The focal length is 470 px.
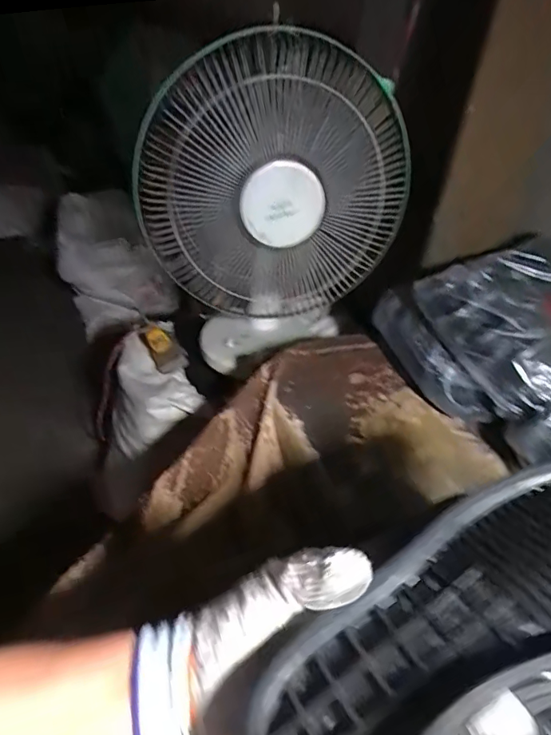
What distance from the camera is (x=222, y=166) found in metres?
0.704

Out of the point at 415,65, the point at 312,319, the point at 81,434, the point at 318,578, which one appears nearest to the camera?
the point at 318,578

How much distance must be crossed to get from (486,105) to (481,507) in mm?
606

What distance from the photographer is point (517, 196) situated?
0.800 m

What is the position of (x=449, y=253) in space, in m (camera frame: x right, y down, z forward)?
(0.295, -0.193, 0.791)

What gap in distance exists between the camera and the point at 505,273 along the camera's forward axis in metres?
0.637

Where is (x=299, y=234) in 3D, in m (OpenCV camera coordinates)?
(0.035, -0.200, 0.702)

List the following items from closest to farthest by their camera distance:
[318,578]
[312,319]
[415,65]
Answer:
[318,578], [415,65], [312,319]

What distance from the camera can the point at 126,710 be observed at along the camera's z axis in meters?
0.261

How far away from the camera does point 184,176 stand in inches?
26.61

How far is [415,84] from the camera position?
2.143 ft

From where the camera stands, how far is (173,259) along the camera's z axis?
759 millimetres

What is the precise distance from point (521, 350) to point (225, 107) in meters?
0.476

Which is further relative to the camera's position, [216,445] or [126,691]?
[216,445]

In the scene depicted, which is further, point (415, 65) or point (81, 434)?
point (81, 434)

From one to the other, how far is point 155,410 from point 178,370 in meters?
0.102

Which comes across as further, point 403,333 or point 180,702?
point 403,333

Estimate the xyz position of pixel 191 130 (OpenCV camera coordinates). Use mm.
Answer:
(-108, -303, 598)

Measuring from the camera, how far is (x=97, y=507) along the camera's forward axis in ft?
4.861

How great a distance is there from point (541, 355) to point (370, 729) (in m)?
0.484

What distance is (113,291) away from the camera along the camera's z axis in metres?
1.625

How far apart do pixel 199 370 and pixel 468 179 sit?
1.893 feet

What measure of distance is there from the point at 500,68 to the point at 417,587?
672mm
